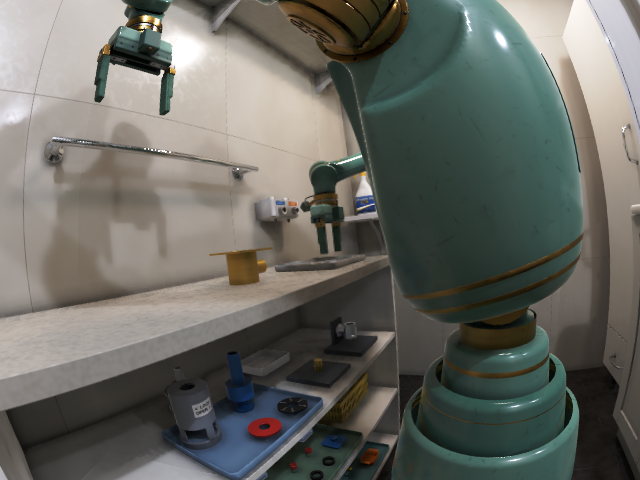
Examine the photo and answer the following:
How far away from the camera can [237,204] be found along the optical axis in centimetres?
93.6

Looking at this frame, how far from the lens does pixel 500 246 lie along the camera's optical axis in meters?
0.270

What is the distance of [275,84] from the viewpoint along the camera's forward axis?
1162mm

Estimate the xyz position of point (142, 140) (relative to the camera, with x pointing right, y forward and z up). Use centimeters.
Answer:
(-43.7, 64.6, 24.5)

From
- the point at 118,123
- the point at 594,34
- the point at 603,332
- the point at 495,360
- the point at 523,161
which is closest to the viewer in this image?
the point at 523,161

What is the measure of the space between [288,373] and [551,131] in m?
0.755

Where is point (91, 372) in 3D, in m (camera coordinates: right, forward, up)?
(-0.203, 0.204, -0.118)

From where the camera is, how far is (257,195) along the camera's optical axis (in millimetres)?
1024

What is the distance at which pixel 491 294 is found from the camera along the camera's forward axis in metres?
0.292

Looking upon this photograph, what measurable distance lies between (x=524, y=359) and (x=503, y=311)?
4.01 inches

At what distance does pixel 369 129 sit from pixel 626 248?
126.1cm

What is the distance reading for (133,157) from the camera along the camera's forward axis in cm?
62.4

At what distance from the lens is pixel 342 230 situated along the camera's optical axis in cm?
157.9

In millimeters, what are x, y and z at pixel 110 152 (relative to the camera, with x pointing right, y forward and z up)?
(-475, 569, 199)

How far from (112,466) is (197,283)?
48.5 cm

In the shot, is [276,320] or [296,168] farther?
[296,168]

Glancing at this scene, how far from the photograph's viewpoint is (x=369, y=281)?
3.372 ft

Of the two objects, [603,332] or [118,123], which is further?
[603,332]

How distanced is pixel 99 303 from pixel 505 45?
0.752m

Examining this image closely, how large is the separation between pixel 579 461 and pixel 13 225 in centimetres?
165.4

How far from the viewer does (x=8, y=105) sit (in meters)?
0.340

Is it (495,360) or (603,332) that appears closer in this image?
(495,360)

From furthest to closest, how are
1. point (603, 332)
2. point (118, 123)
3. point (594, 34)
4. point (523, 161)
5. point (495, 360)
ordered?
point (603, 332) → point (594, 34) → point (118, 123) → point (495, 360) → point (523, 161)
